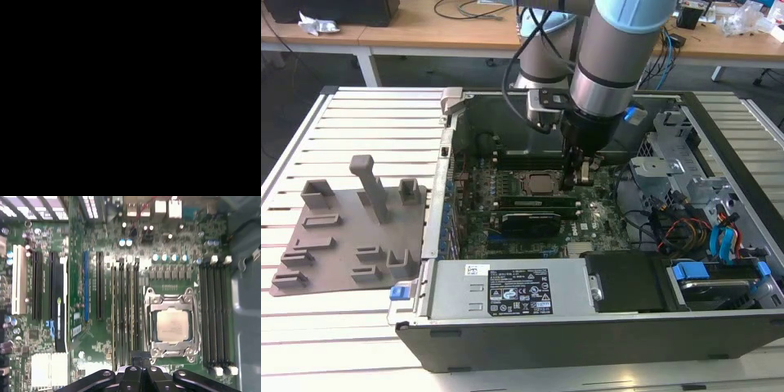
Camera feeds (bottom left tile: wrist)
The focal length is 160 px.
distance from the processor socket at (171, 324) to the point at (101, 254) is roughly 13.2 cm
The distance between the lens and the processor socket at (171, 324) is 21.4 cm.
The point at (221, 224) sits 23.7 cm from the camera.
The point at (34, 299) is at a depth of 20.5 cm.
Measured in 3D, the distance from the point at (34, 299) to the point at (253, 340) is 28.0 cm.
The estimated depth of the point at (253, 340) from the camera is 19.7 cm.
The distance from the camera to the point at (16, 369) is 20.4 cm.
